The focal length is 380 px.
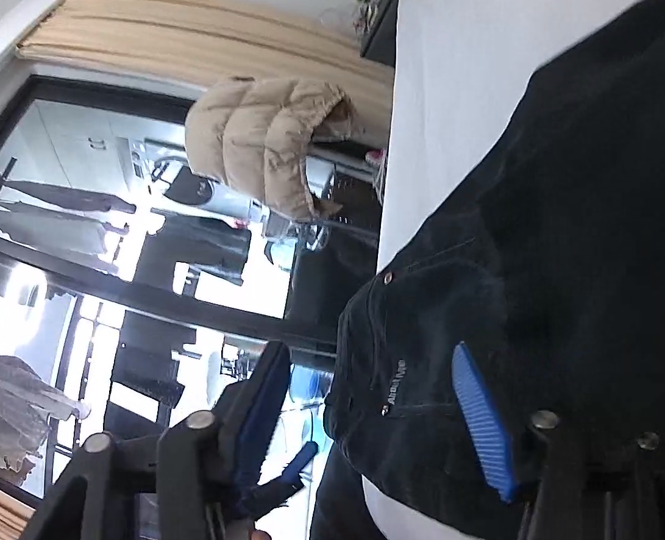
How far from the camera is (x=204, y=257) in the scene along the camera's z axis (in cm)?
271.8

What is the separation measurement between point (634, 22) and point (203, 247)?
2835 millimetres

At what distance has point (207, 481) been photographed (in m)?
0.066

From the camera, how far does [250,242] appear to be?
2729 mm

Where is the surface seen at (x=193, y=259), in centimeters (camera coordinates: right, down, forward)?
(-105.8, -6.7, 270.5)

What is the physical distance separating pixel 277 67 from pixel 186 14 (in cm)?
69.8

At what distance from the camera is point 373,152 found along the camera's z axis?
5.163ft

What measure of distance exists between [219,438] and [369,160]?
5.006ft

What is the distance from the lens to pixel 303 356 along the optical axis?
145.9 cm

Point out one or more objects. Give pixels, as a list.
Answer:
- pants [642, 223]

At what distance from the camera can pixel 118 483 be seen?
0.214 ft

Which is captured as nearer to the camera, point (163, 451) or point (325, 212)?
point (163, 451)

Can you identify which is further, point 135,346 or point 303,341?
point 135,346

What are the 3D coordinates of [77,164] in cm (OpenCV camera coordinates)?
(-195.9, -75.6, 226.6)

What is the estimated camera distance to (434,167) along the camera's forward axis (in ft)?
1.273

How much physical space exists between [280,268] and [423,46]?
2412mm

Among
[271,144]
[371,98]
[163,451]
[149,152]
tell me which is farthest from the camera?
[149,152]

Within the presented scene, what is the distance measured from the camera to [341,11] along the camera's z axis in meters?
1.798
